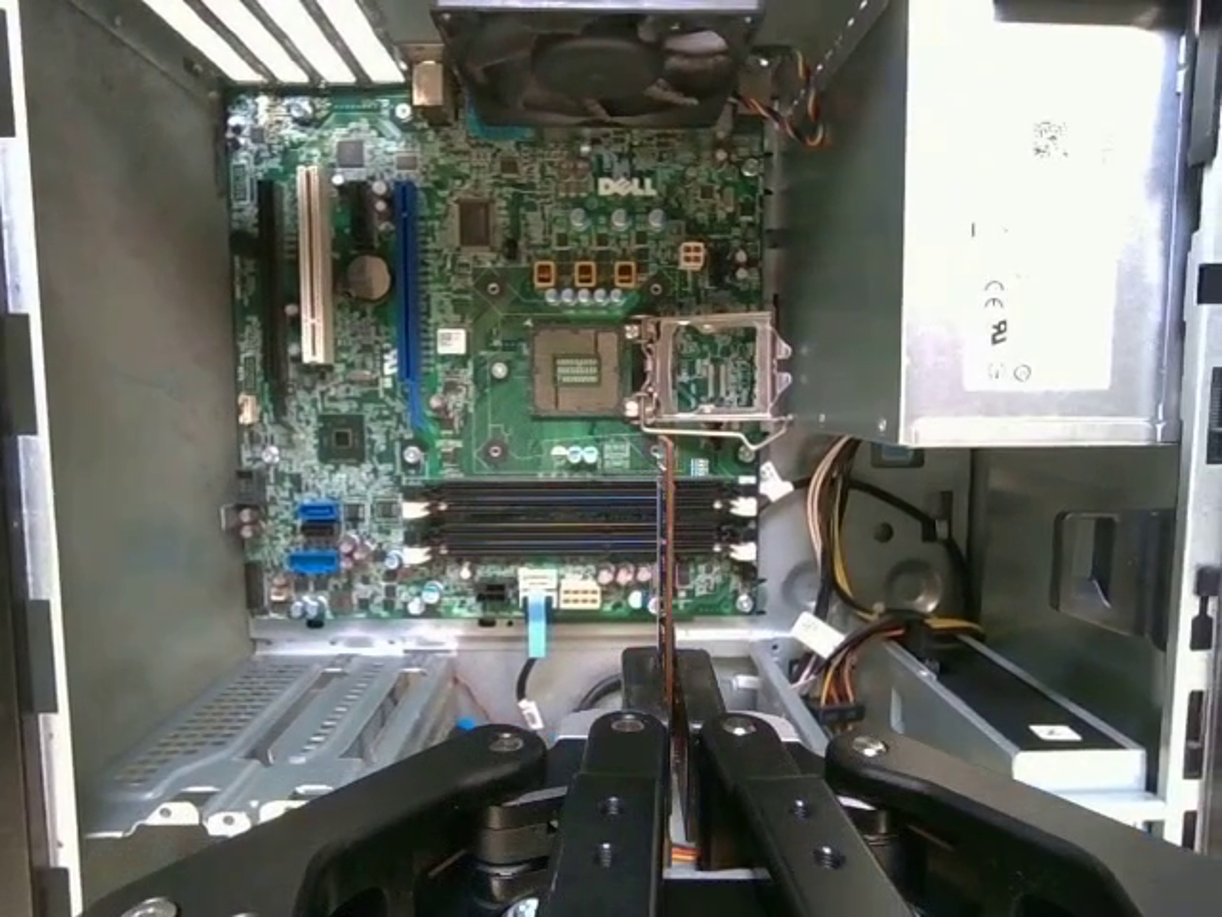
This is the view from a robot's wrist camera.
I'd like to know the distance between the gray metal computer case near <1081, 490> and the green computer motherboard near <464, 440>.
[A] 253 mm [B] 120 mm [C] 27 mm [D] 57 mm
A
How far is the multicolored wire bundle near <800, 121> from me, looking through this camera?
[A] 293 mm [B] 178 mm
A
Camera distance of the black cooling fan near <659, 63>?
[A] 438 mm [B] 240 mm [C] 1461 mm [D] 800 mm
B
